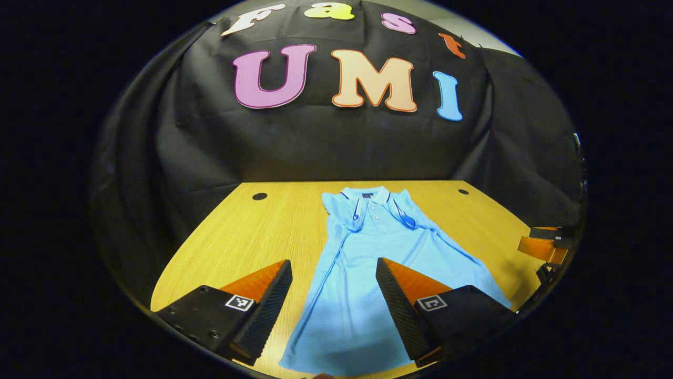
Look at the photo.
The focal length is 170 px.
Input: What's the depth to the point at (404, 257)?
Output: 287 mm
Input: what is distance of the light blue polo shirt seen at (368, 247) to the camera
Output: 318 mm
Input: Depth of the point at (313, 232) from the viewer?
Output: 367 mm
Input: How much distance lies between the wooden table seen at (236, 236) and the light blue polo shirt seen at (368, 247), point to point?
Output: 300 mm
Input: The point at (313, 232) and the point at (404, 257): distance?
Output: 204 mm
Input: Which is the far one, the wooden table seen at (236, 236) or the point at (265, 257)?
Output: The wooden table seen at (236, 236)
